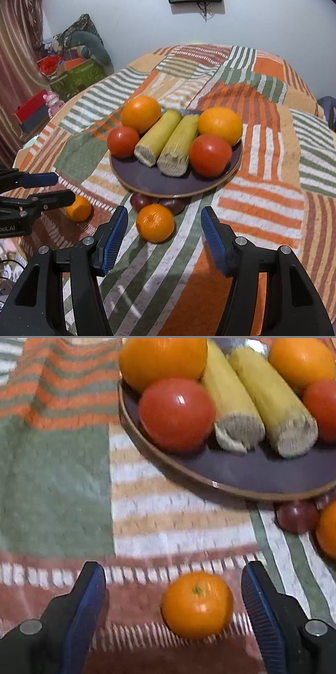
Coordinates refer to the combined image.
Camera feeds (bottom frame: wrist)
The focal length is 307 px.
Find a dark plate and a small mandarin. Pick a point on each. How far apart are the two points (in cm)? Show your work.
Dark plate: at (254, 473), depth: about 19.4 cm
Small mandarin: at (197, 605), depth: about 12.9 cm
Offset in the image plane: about 7.4 cm
Depth offset = 19.4 - 12.9 = 6.5 cm
Straight-line distance = sqrt(offset in the image plane^2 + depth offset^2) = sqrt(7.4^2 + 6.5^2) = 9.8 cm
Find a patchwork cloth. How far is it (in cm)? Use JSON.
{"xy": [25, 478], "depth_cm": 17.1}
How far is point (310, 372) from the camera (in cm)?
21.7
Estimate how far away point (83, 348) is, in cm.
26.2
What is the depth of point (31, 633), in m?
0.071
